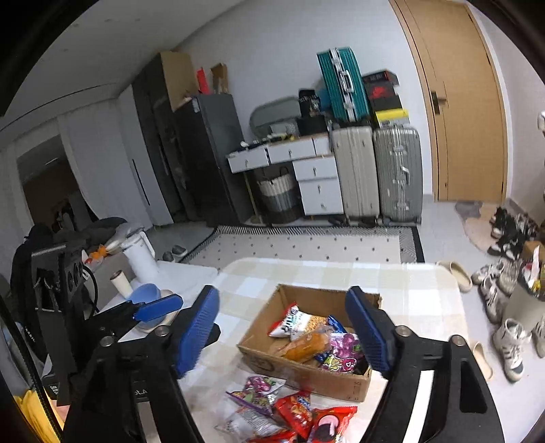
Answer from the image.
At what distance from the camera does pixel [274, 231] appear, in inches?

88.3 inches

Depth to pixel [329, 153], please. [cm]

170.3 centimeters

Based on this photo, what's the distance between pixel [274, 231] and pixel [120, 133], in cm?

352.2 centimeters

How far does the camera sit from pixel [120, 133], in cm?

268.7 centimeters

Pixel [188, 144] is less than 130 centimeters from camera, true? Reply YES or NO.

NO

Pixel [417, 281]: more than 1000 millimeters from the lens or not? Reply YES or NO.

NO

